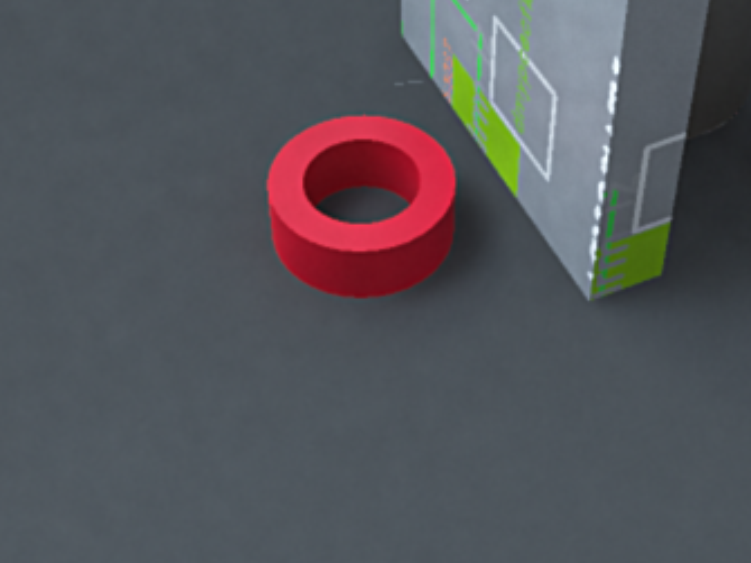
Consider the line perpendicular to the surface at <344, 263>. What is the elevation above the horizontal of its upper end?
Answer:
~0 deg
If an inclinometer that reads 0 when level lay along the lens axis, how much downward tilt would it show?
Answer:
~50 deg
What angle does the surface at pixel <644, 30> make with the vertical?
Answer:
~0 deg
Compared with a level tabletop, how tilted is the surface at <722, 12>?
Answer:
~90 deg
